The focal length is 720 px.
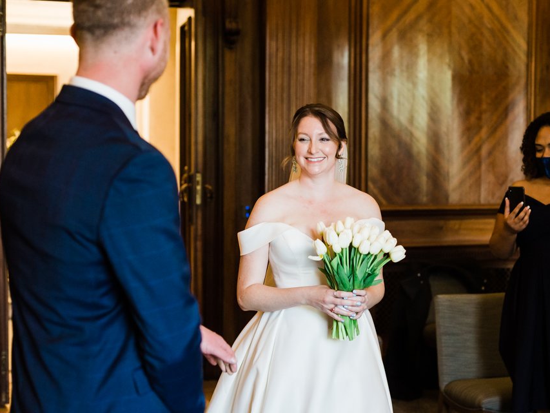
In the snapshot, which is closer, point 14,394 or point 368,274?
point 14,394

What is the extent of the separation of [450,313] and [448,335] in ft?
0.35

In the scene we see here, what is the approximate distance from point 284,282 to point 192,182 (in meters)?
2.30

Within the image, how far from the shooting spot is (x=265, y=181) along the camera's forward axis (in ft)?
15.6

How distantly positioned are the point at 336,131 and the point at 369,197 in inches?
11.8

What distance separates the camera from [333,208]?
283 centimetres

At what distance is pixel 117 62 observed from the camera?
4.44 ft

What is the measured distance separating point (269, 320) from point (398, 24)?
9.62 feet

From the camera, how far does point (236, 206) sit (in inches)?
199

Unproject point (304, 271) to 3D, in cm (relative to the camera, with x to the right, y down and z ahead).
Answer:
(11, 25, 274)

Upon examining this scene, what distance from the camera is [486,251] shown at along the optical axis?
16.8ft

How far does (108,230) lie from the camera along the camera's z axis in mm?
1246

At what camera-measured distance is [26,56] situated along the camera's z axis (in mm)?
9290

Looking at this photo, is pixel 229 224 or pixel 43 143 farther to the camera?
pixel 229 224

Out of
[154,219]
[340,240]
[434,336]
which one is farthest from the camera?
[434,336]

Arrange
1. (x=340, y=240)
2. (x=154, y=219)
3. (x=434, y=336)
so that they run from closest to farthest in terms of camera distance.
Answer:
(x=154, y=219) → (x=340, y=240) → (x=434, y=336)

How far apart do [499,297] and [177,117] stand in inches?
134

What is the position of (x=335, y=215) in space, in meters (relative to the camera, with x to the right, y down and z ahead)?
(0.24, 0.04, 2.81)

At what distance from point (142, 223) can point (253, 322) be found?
1637 mm

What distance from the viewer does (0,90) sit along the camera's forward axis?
4.56 m

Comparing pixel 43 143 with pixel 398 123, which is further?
pixel 398 123

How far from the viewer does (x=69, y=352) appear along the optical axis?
4.32ft

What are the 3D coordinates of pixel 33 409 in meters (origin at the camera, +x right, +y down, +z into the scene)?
(-0.45, 0.38, 1.36)
